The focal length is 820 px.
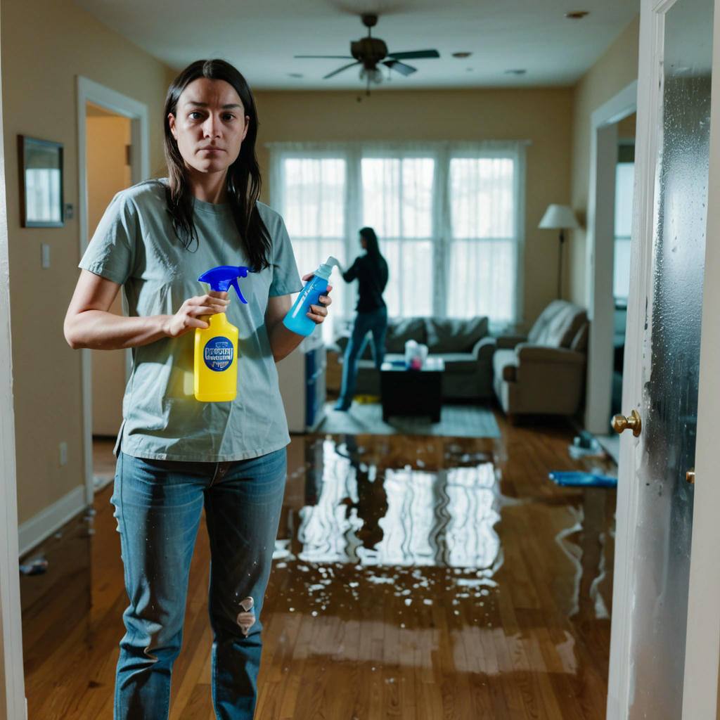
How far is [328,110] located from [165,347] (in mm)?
6422

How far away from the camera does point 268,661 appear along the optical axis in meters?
2.45

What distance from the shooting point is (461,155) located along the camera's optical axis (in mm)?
7355

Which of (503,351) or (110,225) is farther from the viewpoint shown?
(503,351)

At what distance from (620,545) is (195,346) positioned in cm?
100

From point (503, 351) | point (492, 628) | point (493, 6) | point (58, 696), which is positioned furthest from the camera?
point (503, 351)

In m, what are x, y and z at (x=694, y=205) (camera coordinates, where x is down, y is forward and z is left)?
(-0.27, 1.46, -0.59)

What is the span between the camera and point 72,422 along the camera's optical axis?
4.06 m

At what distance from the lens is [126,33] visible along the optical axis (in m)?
5.04

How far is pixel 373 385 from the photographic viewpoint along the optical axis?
7.02 meters

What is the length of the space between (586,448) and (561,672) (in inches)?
121

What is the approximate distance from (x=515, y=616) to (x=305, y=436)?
9.70ft

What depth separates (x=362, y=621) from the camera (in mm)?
2730

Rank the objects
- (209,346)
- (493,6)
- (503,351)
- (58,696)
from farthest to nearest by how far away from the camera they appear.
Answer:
(503,351), (493,6), (58,696), (209,346)

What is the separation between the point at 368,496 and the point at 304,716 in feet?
6.77

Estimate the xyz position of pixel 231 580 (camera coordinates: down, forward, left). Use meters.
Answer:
(0.42, 1.57, 0.25)

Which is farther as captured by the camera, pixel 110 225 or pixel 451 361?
pixel 451 361

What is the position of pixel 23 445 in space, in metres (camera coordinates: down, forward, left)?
(0.37, 3.52, 1.44)

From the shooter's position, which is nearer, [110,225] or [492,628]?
[110,225]

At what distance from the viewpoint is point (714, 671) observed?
1.14 metres

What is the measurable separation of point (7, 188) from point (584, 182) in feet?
15.1

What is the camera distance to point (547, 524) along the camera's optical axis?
12.4 ft

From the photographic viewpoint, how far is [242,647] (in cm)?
161
